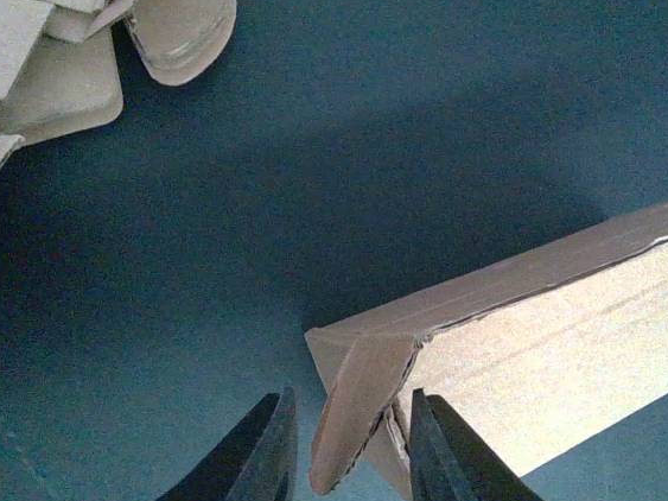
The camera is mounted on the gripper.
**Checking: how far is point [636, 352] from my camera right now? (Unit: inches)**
5.4

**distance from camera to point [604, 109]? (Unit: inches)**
10.6

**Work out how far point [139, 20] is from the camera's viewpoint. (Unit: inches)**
8.1

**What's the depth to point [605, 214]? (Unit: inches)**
10.1

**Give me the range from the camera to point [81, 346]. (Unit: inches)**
7.8

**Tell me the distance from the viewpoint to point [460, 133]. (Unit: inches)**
9.7

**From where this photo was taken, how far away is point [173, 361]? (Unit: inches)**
8.0

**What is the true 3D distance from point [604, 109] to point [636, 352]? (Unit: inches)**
7.3

